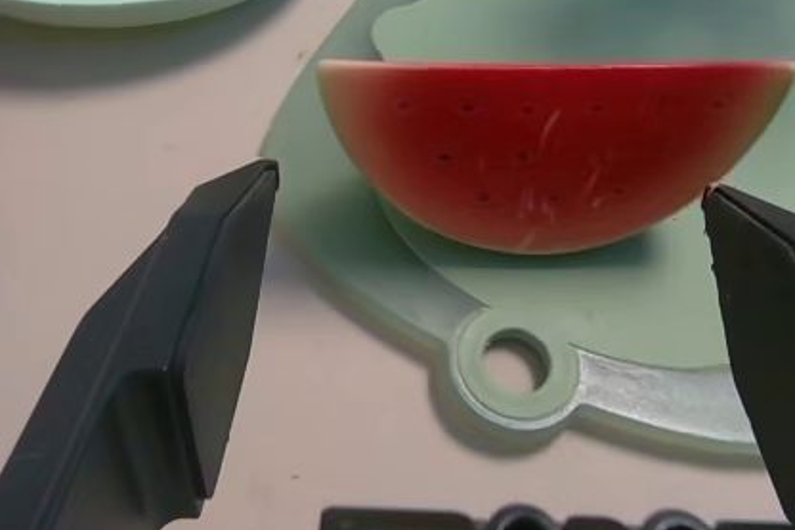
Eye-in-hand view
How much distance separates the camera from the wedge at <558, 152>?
~0.209 m
